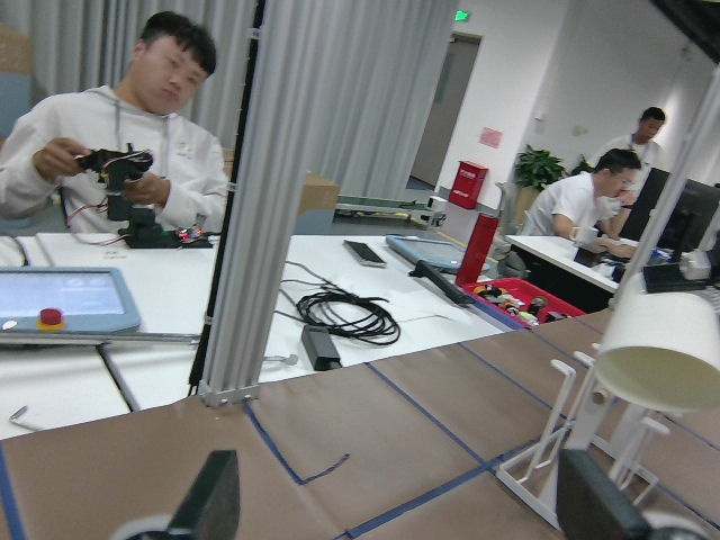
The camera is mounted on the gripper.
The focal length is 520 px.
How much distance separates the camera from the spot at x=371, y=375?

Approximately 0.785 m.

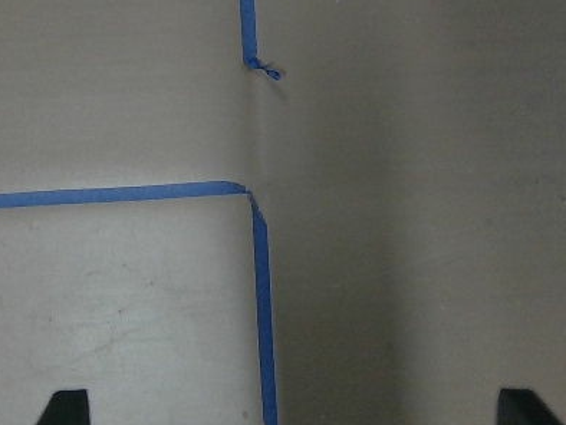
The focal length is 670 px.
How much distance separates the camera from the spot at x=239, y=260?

Approximately 0.469 m.

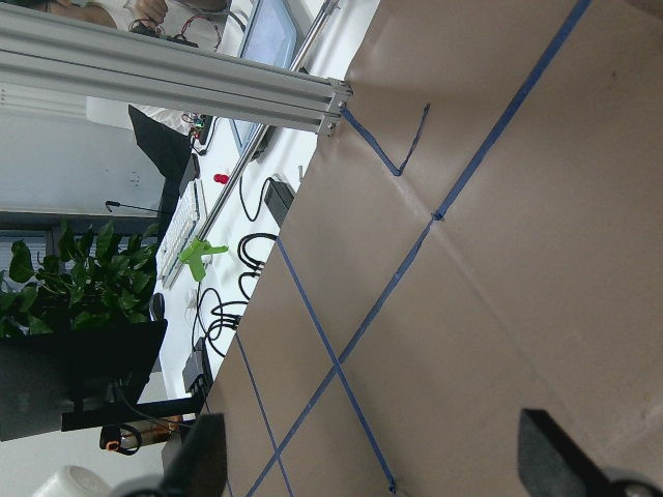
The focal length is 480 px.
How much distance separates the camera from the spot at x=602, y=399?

Approximately 0.339 m.

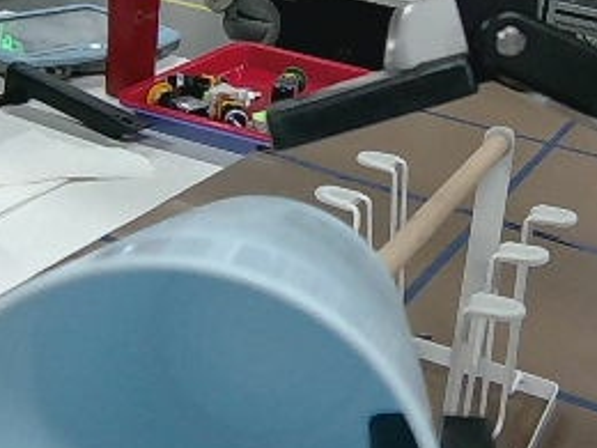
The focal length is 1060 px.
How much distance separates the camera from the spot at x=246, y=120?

Approximately 1.249 m.

